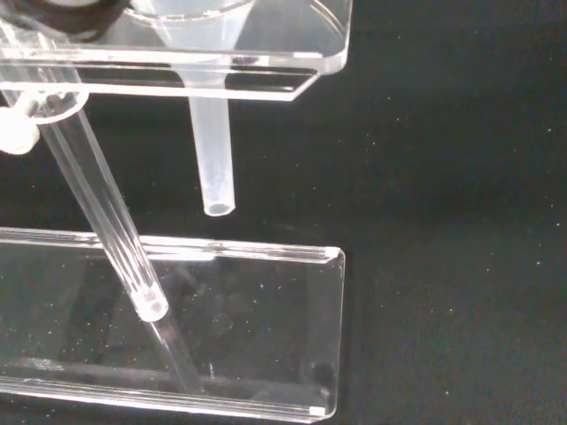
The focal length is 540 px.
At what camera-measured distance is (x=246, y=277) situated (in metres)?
0.301

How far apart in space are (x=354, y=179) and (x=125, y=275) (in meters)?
0.162

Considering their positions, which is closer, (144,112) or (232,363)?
(232,363)

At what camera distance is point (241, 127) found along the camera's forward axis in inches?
15.36

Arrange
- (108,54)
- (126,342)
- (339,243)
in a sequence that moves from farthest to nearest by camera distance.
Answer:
1. (339,243)
2. (126,342)
3. (108,54)

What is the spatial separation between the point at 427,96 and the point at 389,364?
217 mm

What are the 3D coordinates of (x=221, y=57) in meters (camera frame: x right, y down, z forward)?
(-0.014, -0.034, 0.119)

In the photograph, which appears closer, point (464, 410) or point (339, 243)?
point (464, 410)

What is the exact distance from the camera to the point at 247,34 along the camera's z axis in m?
0.125

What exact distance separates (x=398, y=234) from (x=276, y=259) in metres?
0.073

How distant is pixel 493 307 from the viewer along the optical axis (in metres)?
0.284

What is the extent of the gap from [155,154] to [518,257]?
240 mm

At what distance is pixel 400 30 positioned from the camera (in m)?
0.460

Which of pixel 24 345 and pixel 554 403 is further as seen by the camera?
pixel 24 345

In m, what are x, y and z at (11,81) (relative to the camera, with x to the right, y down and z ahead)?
(-0.066, -0.032, 0.130)

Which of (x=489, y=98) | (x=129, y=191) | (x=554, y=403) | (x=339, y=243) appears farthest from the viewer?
(x=489, y=98)

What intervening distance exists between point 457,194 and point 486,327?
0.302 ft

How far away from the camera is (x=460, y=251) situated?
30.8cm

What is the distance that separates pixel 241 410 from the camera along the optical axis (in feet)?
0.835

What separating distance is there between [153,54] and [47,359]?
0.210 meters

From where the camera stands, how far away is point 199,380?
26.4 centimetres

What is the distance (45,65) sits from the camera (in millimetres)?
127

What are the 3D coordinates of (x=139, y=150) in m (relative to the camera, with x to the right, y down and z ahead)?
(-0.102, -0.044, 0.378)
